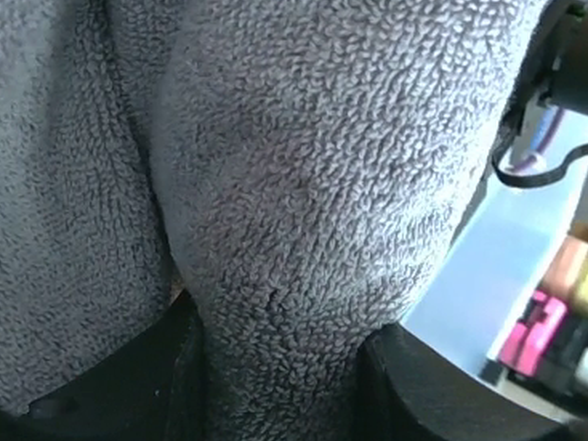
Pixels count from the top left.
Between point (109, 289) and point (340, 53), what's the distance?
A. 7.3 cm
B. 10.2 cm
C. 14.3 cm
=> A
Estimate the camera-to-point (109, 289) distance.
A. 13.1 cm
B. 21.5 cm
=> A
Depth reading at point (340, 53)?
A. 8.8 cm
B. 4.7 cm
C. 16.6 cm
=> A
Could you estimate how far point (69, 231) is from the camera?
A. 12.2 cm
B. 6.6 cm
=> A
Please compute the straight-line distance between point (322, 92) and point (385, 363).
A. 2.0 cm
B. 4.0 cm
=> B
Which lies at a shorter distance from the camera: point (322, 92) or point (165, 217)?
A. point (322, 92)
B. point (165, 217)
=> A
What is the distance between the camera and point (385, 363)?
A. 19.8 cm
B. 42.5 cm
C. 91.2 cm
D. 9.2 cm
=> D
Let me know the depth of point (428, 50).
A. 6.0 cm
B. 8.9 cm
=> B
